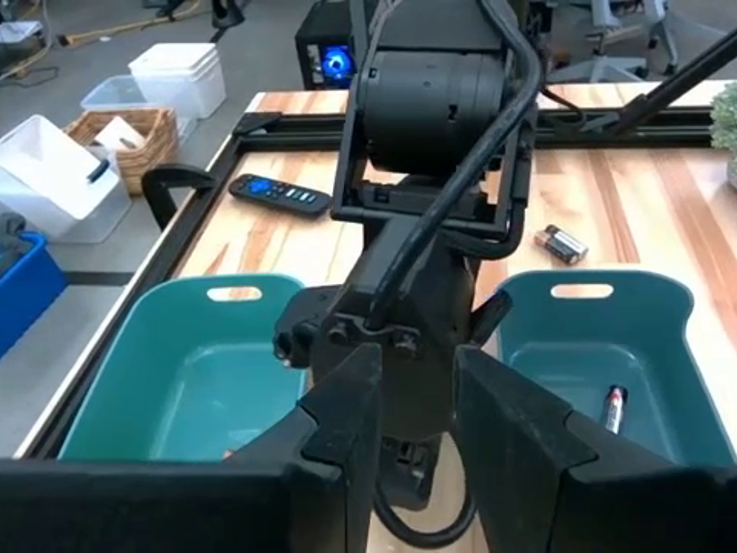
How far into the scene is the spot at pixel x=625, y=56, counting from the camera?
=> Around 2.5 m.
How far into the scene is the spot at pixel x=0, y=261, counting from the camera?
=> Around 1.7 m.
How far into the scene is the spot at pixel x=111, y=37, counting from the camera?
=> Around 3.9 m.
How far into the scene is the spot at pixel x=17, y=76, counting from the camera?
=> Around 3.6 m.
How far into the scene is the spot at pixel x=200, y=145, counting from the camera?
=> Around 2.5 m.
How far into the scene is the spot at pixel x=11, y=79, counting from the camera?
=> Around 3.5 m.
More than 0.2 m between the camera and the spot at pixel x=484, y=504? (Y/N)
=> N.
